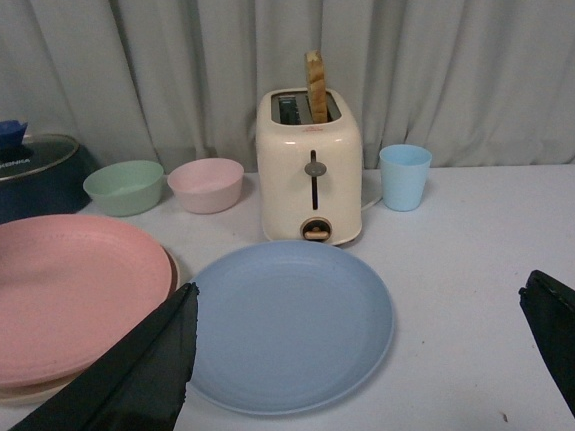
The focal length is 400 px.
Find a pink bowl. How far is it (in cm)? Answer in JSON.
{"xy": [197, 183], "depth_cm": 67.3}
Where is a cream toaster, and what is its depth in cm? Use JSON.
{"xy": [310, 161], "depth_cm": 45.2}
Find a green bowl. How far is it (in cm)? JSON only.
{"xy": [130, 180], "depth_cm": 67.0}
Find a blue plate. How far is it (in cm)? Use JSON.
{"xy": [295, 326], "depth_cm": 41.8}
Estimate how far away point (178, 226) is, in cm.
59.2
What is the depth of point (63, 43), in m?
0.563
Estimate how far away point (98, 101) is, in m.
0.614
